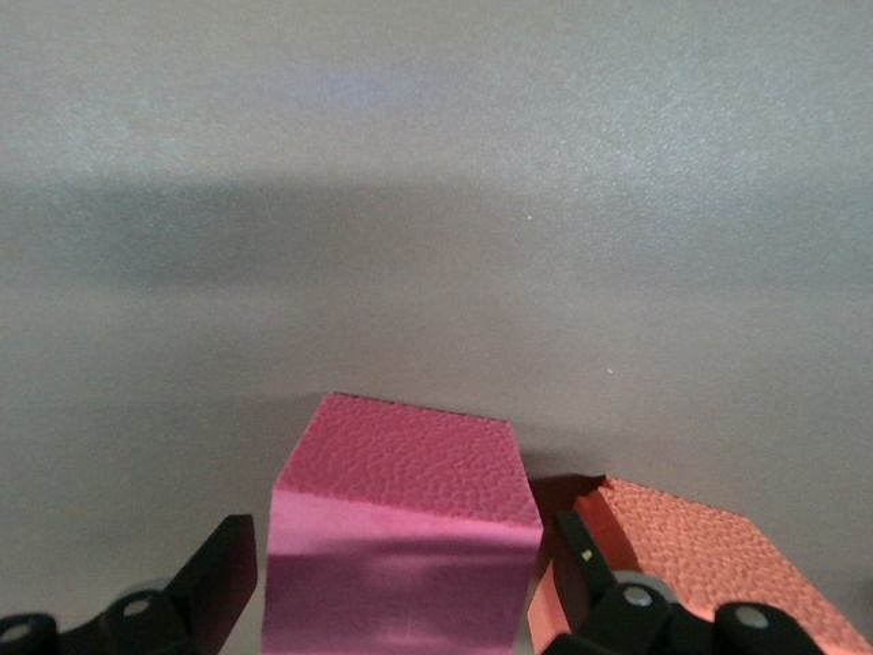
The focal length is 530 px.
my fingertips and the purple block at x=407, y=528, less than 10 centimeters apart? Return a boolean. true
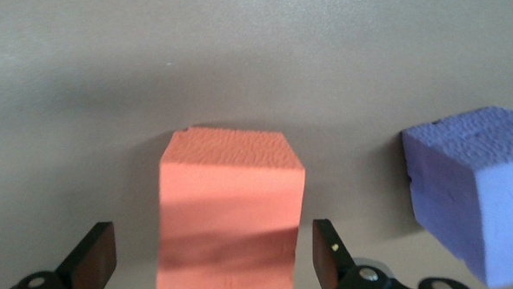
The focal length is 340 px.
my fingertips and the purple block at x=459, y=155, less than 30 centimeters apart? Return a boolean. true
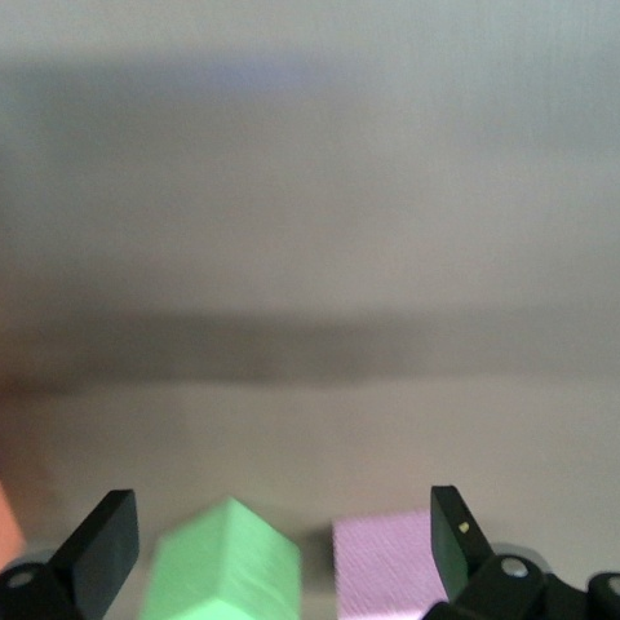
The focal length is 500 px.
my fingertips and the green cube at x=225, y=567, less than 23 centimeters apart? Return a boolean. true
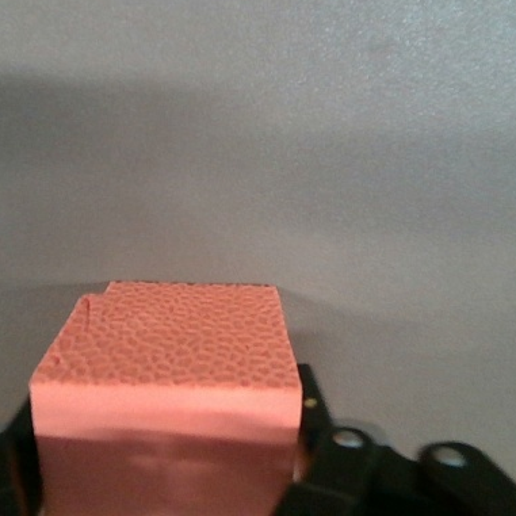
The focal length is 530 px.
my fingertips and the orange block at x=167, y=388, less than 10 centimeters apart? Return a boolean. true
